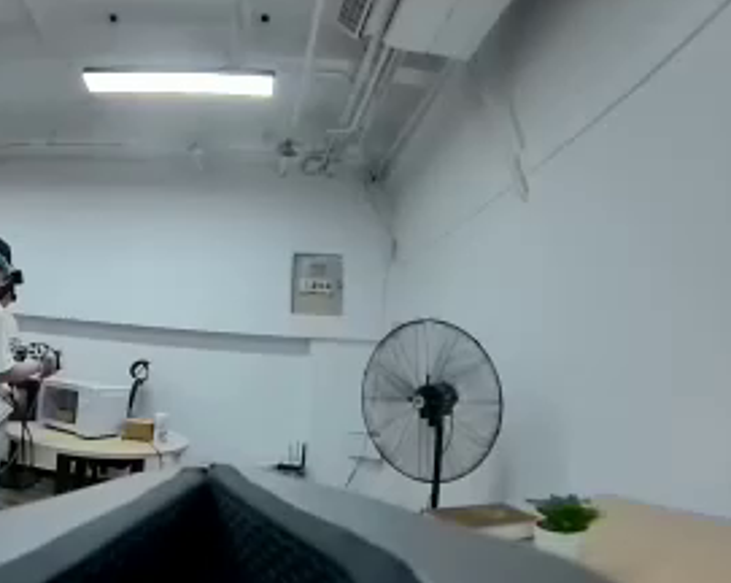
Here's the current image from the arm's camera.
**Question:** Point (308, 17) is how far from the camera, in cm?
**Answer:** 238.6

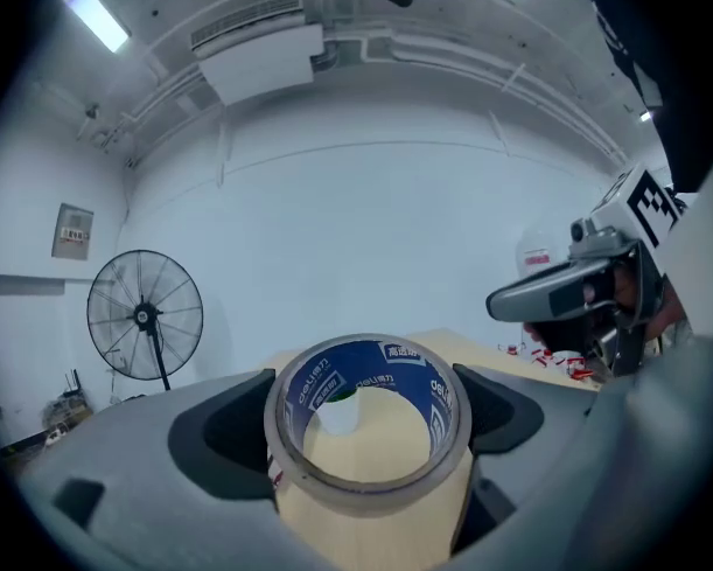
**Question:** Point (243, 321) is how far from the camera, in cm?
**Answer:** 110.5

